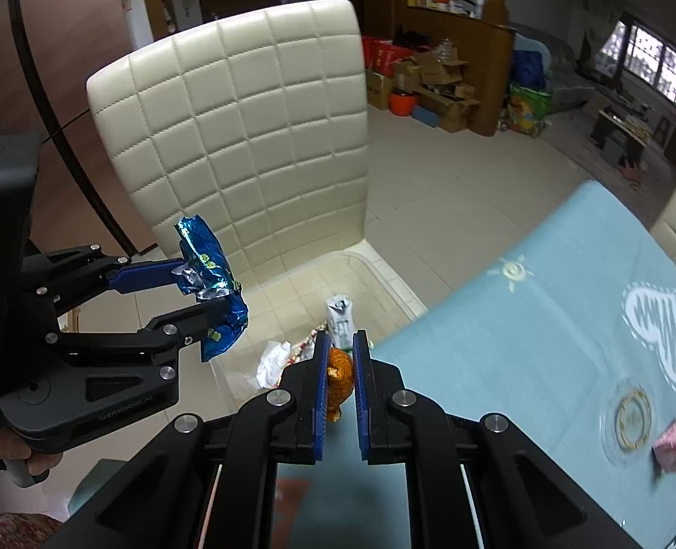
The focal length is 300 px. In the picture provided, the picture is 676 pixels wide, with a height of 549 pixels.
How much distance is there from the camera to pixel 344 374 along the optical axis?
114mm

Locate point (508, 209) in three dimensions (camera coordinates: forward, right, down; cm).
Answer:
(137.2, 91.0, -34.5)

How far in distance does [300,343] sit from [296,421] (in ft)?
1.497

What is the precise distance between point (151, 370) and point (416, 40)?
7.804ft

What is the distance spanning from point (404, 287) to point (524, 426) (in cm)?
46.7

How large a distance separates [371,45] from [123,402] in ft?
8.195

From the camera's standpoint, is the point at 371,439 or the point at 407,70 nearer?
the point at 371,439

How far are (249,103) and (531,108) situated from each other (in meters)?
2.338

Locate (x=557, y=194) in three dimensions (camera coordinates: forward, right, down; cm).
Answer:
(144.6, 137.9, -49.9)

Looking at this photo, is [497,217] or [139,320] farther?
[497,217]

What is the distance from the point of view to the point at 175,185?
0.363m

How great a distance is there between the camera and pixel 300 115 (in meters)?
0.388

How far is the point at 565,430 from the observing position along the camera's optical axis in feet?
0.512

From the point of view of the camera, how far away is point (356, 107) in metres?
0.406

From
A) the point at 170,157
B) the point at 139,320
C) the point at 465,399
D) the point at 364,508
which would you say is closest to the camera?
the point at 364,508

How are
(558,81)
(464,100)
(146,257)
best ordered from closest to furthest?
(146,257) → (464,100) → (558,81)

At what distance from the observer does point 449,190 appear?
1465 mm

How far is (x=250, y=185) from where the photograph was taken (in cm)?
43.5

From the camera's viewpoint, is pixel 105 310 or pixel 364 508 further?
pixel 105 310

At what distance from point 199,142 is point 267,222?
0.632 feet

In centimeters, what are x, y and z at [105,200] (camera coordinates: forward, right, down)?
(98.2, -102.7, -32.3)

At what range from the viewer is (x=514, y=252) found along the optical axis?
262 mm

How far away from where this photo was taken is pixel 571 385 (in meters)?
0.176
